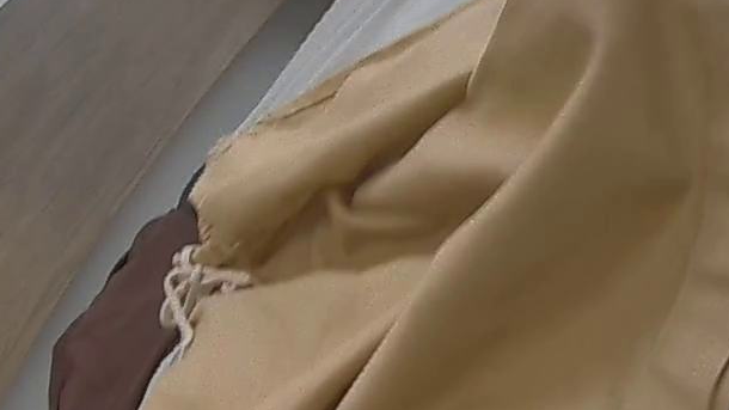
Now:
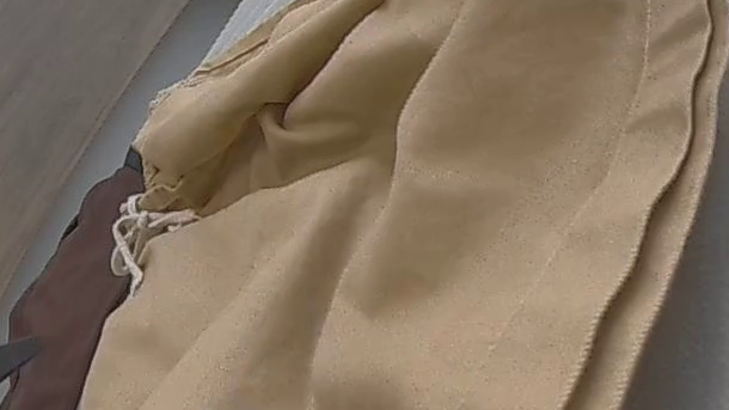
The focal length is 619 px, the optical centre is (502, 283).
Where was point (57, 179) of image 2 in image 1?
[110, 208]
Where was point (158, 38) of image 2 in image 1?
[218, 74]
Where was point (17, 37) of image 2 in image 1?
[78, 63]
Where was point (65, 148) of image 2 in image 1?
[119, 177]
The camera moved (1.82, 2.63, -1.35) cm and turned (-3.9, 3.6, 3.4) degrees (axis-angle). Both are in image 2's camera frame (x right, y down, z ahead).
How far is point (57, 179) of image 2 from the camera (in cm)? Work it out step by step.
In image 1: (110, 208)
Lens distortion: too large to triangulate
Depth ~ 88.4 cm
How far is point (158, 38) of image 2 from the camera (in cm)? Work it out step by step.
In image 1: (218, 74)
Lens distortion: too large to triangulate
Depth ~ 103.2 cm
